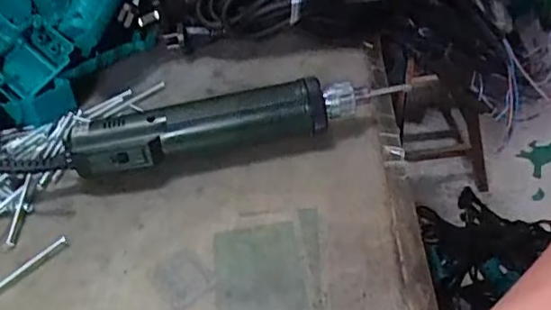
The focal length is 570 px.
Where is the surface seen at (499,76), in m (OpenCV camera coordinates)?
(0.220, -0.077, 0.561)

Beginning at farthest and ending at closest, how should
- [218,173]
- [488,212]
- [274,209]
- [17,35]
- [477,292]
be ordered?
1. [488,212]
2. [477,292]
3. [17,35]
4. [218,173]
5. [274,209]

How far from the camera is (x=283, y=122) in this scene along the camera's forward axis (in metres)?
0.408

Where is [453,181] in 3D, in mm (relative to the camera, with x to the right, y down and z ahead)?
(470, 70, 1510)

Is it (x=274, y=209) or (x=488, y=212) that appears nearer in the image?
(x=274, y=209)

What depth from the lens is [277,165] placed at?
16.13 inches

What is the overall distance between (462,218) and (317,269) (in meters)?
1.129

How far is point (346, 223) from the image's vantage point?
0.357 meters

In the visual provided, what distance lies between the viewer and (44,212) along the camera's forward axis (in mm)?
400

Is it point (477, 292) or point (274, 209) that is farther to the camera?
point (477, 292)

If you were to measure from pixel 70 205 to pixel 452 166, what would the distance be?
4.243 ft

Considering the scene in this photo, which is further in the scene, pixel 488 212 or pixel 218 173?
pixel 488 212

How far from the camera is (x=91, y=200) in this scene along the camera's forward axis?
0.405 m

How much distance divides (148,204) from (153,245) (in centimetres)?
3.9

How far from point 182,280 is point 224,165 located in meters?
0.103

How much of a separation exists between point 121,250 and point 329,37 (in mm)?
284

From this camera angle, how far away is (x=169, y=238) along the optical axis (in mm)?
364

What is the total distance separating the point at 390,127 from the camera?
0.426m

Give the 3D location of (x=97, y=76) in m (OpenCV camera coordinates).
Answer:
(-0.161, -0.071, 0.517)

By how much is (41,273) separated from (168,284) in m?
0.084

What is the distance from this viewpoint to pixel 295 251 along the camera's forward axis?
1.131 feet

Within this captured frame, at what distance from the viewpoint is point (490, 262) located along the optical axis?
1.152 metres

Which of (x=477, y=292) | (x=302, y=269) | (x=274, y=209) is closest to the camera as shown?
(x=302, y=269)
